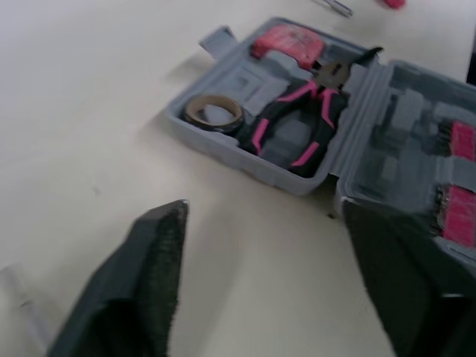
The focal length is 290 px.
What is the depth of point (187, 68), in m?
0.258
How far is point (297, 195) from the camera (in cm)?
18.2
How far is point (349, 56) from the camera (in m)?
0.284
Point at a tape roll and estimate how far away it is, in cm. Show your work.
Location: (195, 105)
Endpoints: (185, 107), (242, 118)
Apparent size = √((242 − 185)² + (118 − 107)²) = 58 px
Actual size ≈ 4.1 cm
Depth = focal length × actual size / apparent size = 290 × 4.1 / 58 = 20.5 cm
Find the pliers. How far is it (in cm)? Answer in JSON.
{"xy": [323, 87], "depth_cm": 23.5}
